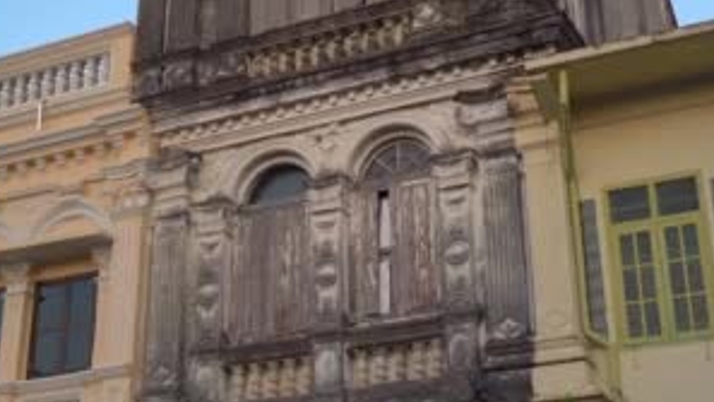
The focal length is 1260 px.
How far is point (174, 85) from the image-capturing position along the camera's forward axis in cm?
1389

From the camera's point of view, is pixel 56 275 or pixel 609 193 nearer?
pixel 609 193

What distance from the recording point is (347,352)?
1184cm

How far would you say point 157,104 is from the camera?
1391cm

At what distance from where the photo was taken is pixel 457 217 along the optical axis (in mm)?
11868

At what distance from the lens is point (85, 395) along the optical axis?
13137 millimetres

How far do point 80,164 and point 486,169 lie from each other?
198 inches

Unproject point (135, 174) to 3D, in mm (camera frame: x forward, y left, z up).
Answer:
(13810, 2435, 292)

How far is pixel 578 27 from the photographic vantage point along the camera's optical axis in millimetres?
13199

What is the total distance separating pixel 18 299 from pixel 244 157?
10.6 ft

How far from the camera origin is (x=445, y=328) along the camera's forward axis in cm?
1148

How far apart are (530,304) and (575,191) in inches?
44.6

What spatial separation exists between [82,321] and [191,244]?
174 cm

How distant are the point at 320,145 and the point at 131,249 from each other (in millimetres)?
2416

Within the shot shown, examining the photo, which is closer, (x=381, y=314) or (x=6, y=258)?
(x=381, y=314)

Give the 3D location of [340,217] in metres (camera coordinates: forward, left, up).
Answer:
(12.39, 0.17, -0.16)

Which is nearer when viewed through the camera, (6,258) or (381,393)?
(381,393)

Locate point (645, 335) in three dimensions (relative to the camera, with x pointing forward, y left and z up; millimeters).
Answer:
(10955, -2509, -1170)

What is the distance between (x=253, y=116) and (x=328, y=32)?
3.92 feet

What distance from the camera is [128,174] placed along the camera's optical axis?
545 inches

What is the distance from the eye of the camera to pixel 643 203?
11424 millimetres
